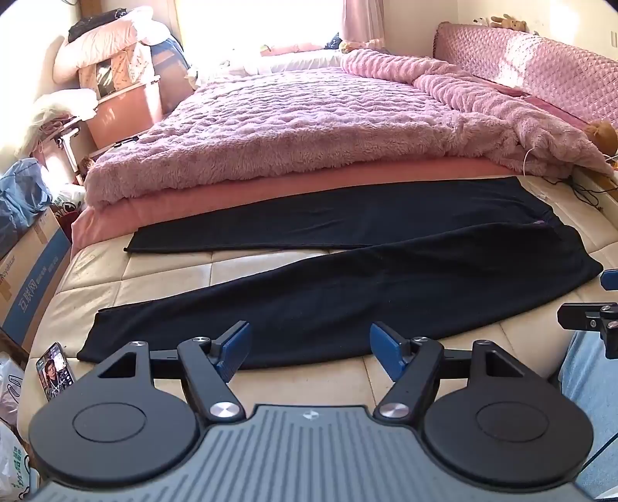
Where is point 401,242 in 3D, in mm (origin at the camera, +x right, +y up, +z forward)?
(151, 24, 443)

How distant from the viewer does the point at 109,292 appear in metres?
0.457

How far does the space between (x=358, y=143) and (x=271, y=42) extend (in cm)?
226.0

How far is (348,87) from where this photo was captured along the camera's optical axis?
129.8 cm

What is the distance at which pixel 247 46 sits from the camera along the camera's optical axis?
2.002m

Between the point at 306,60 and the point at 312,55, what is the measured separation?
97 mm

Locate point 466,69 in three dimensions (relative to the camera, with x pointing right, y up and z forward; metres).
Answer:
(1.286, 1.508, 1.674)

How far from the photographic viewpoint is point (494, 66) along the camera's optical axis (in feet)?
4.511

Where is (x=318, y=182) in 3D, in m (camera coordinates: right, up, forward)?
(0.026, 0.169, 0.639)

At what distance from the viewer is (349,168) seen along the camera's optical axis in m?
0.655

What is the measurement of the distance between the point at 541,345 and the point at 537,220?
31.9 centimetres

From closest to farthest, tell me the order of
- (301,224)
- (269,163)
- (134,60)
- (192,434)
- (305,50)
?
(192,434), (301,224), (269,163), (134,60), (305,50)

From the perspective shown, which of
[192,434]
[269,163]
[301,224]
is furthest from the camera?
[269,163]

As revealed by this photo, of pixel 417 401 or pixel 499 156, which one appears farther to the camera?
pixel 499 156

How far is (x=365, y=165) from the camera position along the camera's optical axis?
658 millimetres

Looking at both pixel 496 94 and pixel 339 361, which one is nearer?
pixel 339 361

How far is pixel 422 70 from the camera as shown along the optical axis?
48.58 inches

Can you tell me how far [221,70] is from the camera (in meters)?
1.887

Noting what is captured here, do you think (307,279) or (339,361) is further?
(307,279)

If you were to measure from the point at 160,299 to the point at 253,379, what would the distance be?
22.0 cm

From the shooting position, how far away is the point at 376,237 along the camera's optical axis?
474 mm

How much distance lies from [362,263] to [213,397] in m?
0.381

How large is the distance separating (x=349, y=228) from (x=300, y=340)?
231 mm
